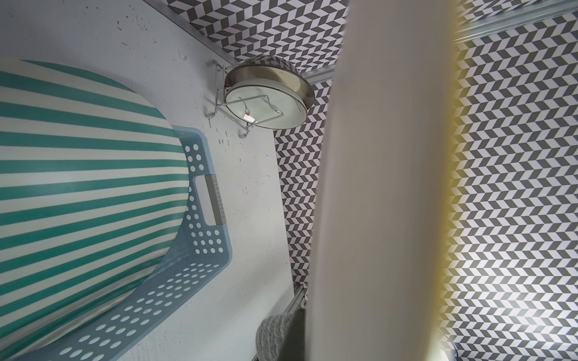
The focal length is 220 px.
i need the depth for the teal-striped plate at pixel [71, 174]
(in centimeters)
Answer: 22.4 cm, roughly.
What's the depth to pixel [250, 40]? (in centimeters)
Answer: Roughly 52.2 cm.
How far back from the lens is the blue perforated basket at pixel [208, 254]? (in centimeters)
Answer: It's 39.2 cm away.
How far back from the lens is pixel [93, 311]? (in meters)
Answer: About 0.260 m.
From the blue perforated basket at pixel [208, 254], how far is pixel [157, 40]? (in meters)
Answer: Roughly 0.380 m.
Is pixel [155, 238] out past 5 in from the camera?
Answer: Yes
